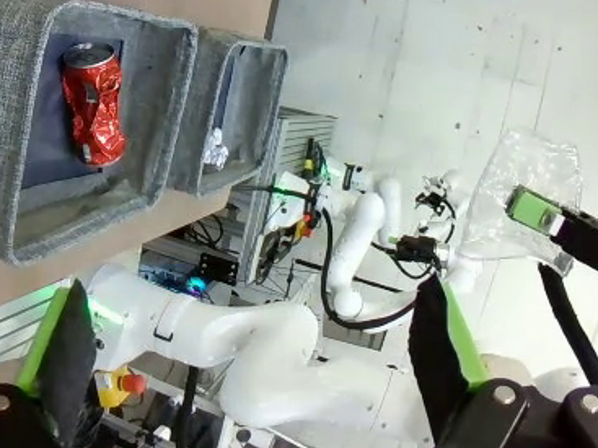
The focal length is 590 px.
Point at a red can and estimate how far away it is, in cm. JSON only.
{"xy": [92, 75], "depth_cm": 55.4}
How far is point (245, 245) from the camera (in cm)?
204.1
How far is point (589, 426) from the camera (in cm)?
8.1
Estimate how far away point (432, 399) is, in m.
0.115
